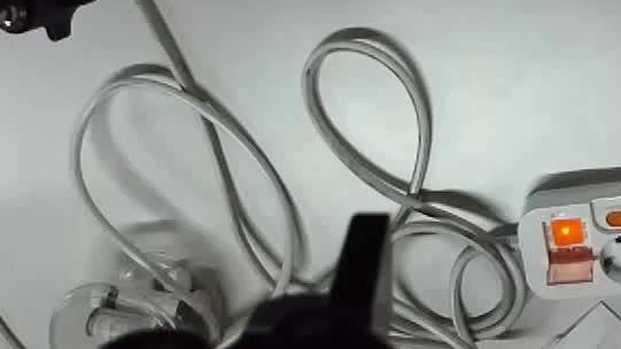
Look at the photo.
3D dist the point at [43, 214] to the point at [229, 291]: 7 inches.
3D dist the point at [162, 250] to the point at [101, 279]: 3 inches.
3D dist the point at [518, 261] to the point at [479, 98]: 5 inches.
the point at [101, 279] camera range: 31 inches.
the point at [229, 291] camera range: 29 inches.
sensor-to-point at [518, 261] distance: 25 inches.
